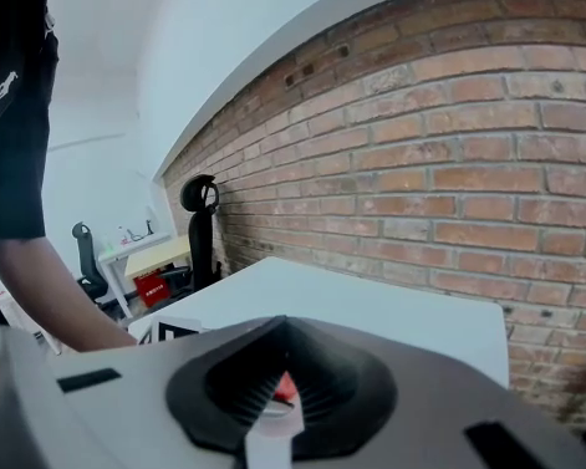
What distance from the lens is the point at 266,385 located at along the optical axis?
8.8 centimetres

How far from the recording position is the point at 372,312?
0.389 meters

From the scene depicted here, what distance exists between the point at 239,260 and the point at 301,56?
97.7 centimetres

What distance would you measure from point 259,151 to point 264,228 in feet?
1.014

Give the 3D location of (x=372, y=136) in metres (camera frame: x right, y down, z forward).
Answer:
(0.182, -0.225, 0.380)

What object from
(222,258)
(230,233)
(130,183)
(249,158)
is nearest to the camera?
(249,158)

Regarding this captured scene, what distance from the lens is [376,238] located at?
45.7 centimetres

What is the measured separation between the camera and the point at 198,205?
2.557 feet

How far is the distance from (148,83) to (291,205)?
1.796 m

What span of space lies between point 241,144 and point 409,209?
65.8cm

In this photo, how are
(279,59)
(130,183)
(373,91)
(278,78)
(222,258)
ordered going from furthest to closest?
1. (130,183)
2. (222,258)
3. (278,78)
4. (279,59)
5. (373,91)

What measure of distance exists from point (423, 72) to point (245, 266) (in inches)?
41.71

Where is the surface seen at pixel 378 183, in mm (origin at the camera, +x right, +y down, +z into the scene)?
(202, -119, 409)

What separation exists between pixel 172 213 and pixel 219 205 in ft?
4.724

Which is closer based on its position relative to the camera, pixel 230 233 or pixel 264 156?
pixel 264 156

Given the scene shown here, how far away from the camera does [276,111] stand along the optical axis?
539mm

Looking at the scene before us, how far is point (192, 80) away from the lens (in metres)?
0.599

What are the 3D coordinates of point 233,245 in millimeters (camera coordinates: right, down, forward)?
(-341, 65, 1053)

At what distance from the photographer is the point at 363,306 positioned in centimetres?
41.5

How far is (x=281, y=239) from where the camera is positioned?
0.724m

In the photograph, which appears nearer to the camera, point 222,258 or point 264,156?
point 264,156

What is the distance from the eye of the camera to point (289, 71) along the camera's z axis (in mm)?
453

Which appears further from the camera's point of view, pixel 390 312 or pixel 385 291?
pixel 385 291
